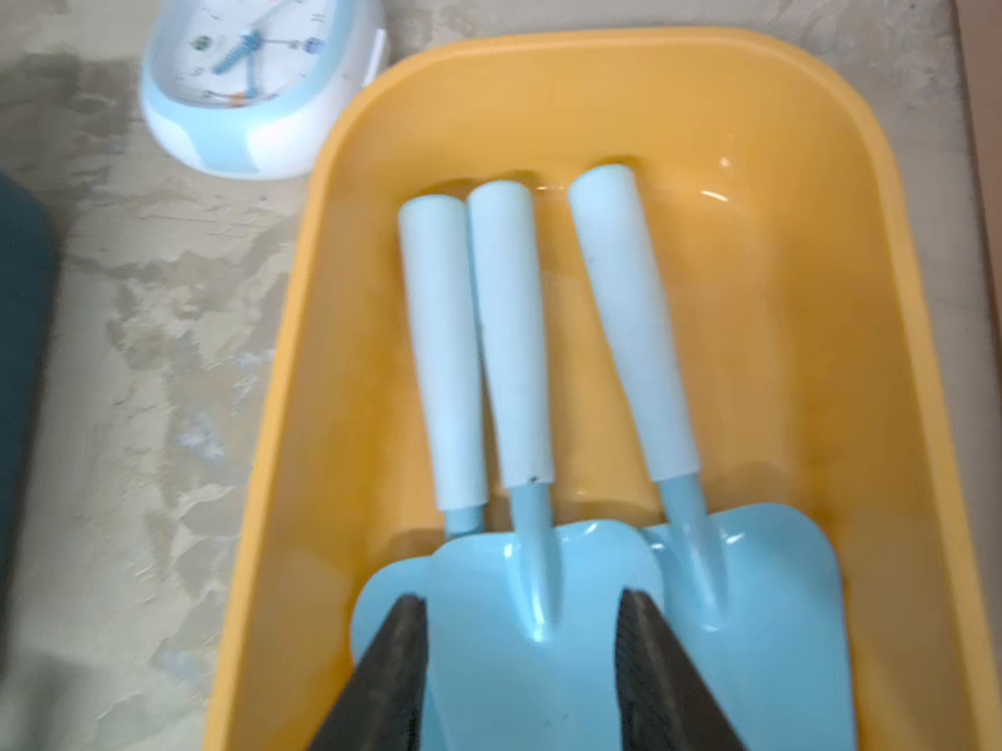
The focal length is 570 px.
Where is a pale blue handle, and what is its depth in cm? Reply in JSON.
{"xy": [434, 217], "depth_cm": 20.6}
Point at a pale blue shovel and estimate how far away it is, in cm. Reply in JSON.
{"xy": [751, 567], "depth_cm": 16.8}
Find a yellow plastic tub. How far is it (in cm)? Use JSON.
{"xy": [751, 138], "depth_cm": 19.8}
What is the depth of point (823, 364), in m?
0.180
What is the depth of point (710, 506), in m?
0.189
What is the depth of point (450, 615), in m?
0.167
